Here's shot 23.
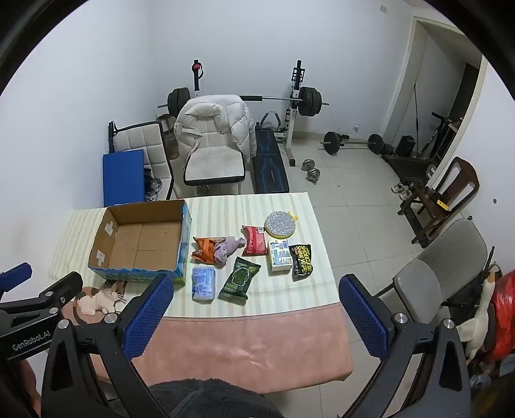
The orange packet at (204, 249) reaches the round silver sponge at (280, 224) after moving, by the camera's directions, 0.24m right, 0.08m up and 0.10m forward.
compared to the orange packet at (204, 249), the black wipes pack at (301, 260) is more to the right in this shot.
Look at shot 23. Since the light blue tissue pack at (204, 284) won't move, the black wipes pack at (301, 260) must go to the left in the image to meet it.
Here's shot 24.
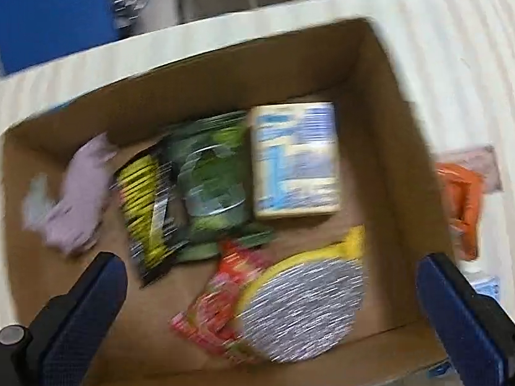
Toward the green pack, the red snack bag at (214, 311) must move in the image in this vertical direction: up.
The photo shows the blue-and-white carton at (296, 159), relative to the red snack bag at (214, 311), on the right.
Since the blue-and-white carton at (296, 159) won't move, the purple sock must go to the right in the image to meet it.
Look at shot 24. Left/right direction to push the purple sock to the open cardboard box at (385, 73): right.
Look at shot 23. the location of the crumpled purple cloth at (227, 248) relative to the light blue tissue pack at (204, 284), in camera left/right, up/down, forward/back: 0.06m right, 0.09m up and 0.08m forward
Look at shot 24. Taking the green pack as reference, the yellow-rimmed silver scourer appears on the right side in the photo.
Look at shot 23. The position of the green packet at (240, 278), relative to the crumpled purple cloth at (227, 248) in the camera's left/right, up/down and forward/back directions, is 0.04m right, 0.08m down and 0.06m back.
